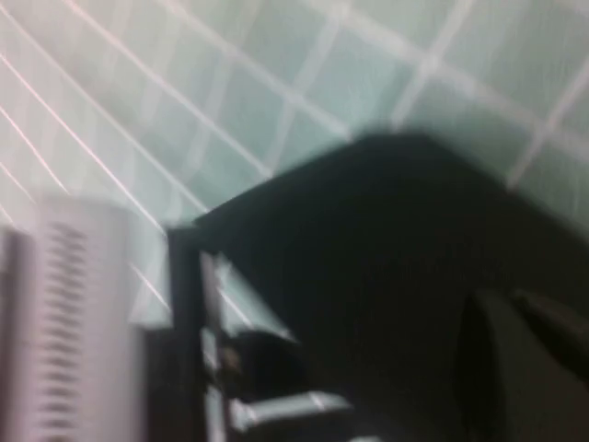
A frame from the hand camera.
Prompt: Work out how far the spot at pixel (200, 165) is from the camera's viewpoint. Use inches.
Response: 11.8

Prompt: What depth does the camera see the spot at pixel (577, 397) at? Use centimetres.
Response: 7.9

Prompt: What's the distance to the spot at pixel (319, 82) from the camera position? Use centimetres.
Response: 23.9

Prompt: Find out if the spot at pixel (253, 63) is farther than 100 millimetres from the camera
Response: Yes.

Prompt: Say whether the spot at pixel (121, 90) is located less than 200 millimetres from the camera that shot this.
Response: No.

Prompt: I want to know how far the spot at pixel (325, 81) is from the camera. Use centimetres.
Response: 23.7

